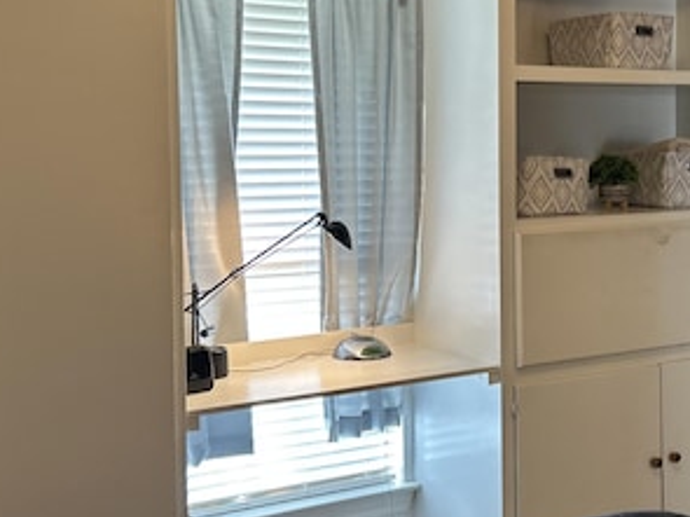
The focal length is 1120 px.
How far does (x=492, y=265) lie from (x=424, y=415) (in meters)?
0.64

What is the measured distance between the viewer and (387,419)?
3.62 metres

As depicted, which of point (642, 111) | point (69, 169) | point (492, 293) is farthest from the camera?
point (642, 111)

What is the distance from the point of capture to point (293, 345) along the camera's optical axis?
3.44m

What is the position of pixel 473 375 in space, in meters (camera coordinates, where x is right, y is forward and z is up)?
(0.37, 3.25, -0.34)

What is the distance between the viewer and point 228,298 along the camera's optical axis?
331 cm

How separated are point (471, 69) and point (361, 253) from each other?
67 cm

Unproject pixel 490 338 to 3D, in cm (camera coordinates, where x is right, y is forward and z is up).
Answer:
(42, 323, -23)

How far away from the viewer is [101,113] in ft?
8.66

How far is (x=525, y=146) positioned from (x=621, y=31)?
500 millimetres

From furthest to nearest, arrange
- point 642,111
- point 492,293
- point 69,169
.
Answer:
point 642,111 → point 492,293 → point 69,169

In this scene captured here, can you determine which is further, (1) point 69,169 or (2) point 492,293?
(2) point 492,293

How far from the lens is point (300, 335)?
346 centimetres

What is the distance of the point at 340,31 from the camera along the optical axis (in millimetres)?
3365

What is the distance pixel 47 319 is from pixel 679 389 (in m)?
1.94

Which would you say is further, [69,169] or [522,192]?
[522,192]

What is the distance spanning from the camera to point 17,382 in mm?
2615

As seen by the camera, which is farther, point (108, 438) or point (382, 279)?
point (382, 279)

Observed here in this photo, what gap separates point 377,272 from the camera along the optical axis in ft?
11.5

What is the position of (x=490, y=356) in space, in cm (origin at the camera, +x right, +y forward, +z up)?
(42, 322, -28)

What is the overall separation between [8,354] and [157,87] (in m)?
0.68

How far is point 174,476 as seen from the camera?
2793 millimetres

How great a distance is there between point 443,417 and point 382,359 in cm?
30
